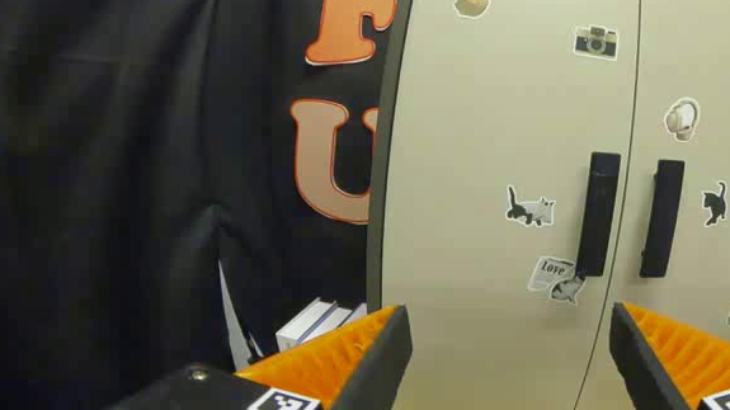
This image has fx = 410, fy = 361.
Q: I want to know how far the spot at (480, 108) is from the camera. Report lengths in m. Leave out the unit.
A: 0.398
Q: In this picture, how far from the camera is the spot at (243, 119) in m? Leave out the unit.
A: 1.096
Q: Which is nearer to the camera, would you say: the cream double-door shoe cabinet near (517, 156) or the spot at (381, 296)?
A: cream double-door shoe cabinet near (517, 156)
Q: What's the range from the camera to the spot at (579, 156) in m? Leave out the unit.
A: 0.377
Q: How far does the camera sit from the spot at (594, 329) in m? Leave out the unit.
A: 0.421
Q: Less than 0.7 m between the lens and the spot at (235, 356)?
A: No.
